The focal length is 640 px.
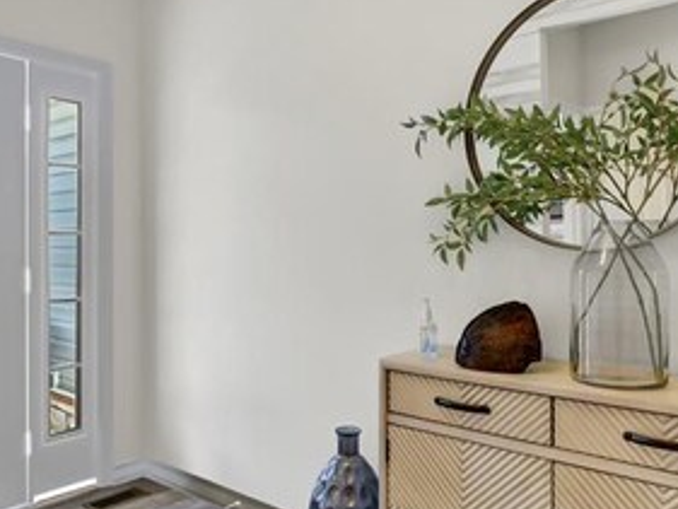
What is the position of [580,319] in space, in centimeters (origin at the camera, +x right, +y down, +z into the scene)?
(64, 17, 172)

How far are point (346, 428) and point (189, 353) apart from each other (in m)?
1.15

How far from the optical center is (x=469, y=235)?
207 centimetres

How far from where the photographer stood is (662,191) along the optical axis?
1729 mm

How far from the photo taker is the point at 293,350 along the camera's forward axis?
2688 millimetres

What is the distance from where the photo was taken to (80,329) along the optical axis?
318cm

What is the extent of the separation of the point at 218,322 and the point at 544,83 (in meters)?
1.80

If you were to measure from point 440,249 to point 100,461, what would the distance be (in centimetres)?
217

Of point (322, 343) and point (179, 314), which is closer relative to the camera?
point (322, 343)

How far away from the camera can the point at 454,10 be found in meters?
2.18

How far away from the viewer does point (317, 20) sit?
8.46ft

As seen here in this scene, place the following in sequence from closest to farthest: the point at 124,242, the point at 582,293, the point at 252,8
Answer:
the point at 582,293 → the point at 252,8 → the point at 124,242

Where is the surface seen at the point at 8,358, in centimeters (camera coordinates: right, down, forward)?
(-152, 47, 289)

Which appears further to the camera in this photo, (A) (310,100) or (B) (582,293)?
(A) (310,100)

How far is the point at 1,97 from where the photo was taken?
2.84 metres

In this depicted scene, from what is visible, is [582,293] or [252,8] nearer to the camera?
[582,293]

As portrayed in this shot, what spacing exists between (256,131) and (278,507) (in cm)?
165

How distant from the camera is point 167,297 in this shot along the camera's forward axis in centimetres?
326

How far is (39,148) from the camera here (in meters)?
2.98

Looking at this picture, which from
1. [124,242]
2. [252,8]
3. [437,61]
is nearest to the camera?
[437,61]

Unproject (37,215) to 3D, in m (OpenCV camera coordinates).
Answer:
(-1.43, -0.18, 2.98)

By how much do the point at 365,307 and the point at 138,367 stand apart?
1.56m

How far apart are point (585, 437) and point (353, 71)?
156 cm
